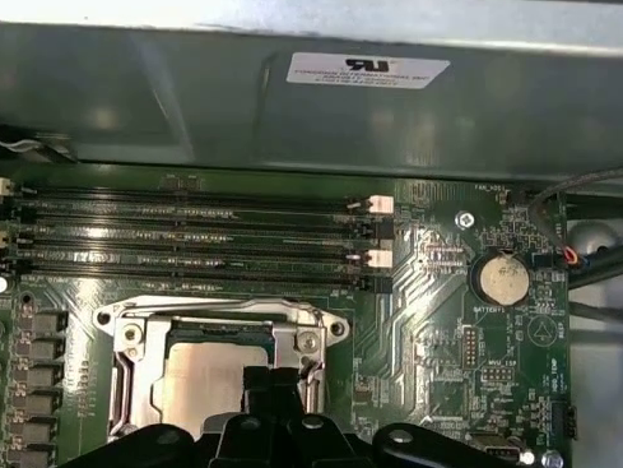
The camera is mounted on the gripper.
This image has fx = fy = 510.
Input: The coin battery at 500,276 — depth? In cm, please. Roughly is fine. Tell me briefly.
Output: The camera sees the coin battery at 500,276 at a depth of 20 cm.
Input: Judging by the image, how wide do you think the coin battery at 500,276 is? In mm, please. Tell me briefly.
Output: For the coin battery at 500,276, the width is 23 mm.
